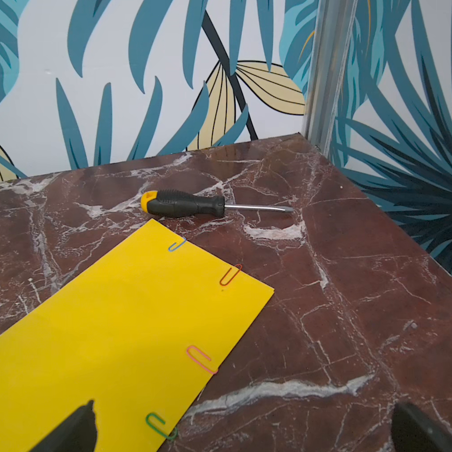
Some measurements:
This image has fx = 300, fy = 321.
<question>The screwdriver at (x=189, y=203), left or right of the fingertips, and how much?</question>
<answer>Estimate: 5.9 centimeters left.</answer>
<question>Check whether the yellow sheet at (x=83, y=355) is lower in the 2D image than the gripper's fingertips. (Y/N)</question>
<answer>N.</answer>
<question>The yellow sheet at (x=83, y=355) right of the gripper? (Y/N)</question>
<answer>N</answer>
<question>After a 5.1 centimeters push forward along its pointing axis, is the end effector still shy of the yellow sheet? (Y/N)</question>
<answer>Y</answer>
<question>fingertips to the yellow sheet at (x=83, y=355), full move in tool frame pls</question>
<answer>It's 11.8 centimeters left, 7.5 centimeters down and 9.9 centimeters forward.</answer>
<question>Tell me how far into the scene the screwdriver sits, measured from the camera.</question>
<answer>Approximately 31.4 centimeters.</answer>
